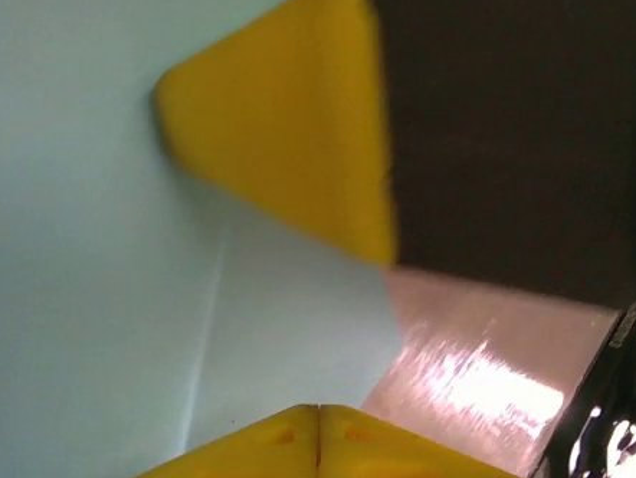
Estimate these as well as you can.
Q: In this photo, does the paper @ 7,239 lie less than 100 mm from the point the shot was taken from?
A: Yes
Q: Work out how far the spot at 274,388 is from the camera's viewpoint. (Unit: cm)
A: About 12 cm
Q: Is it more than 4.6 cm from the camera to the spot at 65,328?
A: Yes
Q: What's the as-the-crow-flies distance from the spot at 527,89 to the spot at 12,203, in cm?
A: About 7 cm
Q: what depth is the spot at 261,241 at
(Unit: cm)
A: About 11 cm
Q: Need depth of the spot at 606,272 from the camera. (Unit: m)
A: About 0.07 m
